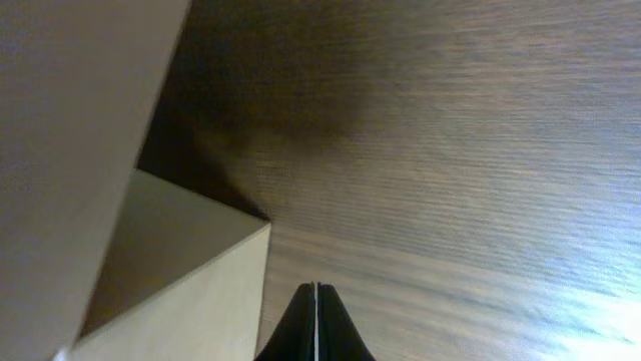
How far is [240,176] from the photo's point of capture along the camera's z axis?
6.76 inches

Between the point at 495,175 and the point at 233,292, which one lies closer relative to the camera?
the point at 495,175

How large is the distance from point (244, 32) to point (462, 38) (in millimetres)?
94

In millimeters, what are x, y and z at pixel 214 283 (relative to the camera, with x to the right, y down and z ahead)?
(-41, 42, 130)

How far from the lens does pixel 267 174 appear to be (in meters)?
0.164

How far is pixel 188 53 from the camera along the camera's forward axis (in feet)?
0.550

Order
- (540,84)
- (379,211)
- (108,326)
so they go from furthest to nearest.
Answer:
(379,211) > (540,84) > (108,326)

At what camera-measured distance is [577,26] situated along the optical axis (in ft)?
0.321

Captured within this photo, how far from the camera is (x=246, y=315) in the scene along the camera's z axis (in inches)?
6.70

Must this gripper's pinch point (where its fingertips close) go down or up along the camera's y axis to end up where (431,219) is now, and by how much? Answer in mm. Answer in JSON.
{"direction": "up", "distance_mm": 19}

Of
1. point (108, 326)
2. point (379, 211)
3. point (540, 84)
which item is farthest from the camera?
point (379, 211)

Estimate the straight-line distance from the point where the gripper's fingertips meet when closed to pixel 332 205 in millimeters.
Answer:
61

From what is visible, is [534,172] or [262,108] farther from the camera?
[262,108]

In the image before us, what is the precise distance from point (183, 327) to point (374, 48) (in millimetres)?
126

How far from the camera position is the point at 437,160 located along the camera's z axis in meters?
0.126

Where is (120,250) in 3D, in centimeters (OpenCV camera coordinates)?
(-7.1, 2.5, 11.6)

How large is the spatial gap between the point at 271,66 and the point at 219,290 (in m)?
0.100

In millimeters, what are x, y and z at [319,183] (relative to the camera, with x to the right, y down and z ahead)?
(1, 2, 151)

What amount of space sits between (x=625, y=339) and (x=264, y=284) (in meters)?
0.154

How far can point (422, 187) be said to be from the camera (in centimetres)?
13.1

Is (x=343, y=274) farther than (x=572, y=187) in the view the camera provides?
Yes

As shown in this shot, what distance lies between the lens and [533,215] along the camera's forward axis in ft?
0.378

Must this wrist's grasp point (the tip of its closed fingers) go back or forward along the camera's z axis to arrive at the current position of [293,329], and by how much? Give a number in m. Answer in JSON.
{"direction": "back", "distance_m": 0.029}

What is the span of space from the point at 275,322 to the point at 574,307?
5.55 inches

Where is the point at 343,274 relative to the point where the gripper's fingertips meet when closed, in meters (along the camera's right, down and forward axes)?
(0.013, 0.011, 0.063)

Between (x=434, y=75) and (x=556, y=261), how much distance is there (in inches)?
3.15

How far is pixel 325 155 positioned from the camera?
14.7 cm
